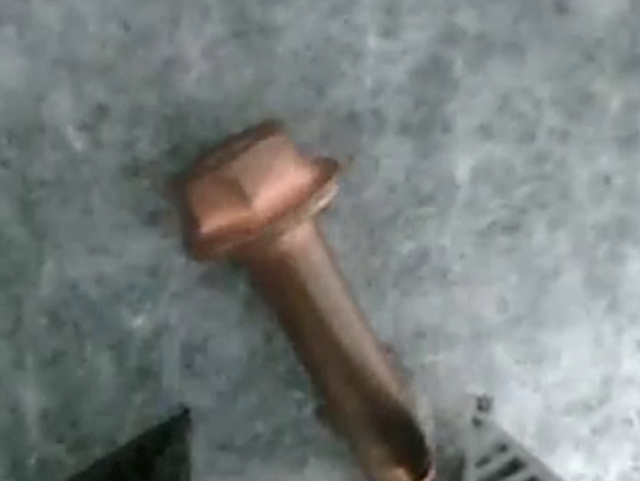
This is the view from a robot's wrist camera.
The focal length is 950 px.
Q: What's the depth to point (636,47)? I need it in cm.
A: Close to 13.7 cm.
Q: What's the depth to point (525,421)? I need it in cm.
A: Close to 13.5 cm.
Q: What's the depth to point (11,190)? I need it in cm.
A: Close to 10.6 cm.
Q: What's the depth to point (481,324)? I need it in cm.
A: Close to 13.1 cm.
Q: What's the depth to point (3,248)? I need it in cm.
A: Close to 10.6 cm.
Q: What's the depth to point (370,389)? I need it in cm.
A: Close to 12.0 cm.
